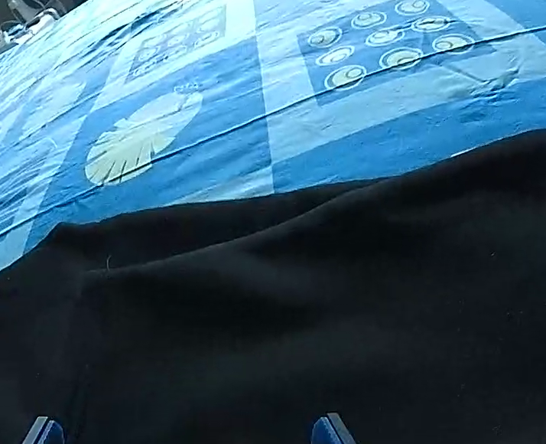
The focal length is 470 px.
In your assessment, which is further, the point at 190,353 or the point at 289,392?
the point at 190,353

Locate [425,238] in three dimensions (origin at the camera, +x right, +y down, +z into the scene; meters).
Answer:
(0.061, 0.005, 0.180)

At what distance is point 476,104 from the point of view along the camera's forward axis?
270mm

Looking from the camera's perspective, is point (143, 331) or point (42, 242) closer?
point (143, 331)

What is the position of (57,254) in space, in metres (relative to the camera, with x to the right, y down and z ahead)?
(-0.148, 0.019, 0.299)

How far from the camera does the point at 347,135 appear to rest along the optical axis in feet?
0.968

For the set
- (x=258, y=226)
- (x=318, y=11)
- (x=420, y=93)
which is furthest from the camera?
(x=318, y=11)

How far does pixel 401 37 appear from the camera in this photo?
36.4 cm

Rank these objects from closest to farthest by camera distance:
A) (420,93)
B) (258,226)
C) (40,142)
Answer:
1. (258,226)
2. (420,93)
3. (40,142)

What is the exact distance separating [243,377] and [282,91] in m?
0.256

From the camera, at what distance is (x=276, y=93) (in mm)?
370

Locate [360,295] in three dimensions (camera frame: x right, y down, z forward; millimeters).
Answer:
(34, 27, 177)

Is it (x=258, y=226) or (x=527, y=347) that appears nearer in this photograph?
(x=527, y=347)

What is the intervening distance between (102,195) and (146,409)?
230mm

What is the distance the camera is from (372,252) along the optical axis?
0.613ft

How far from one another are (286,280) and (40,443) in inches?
4.87

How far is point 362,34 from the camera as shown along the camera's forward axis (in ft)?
1.288

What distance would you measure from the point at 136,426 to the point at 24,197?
0.349 m

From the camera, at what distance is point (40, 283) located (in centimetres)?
28.4

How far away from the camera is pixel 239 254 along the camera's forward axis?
0.213m

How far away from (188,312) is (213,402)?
4.8 cm

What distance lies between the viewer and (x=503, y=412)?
0.407ft

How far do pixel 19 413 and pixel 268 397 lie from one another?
0.145 meters
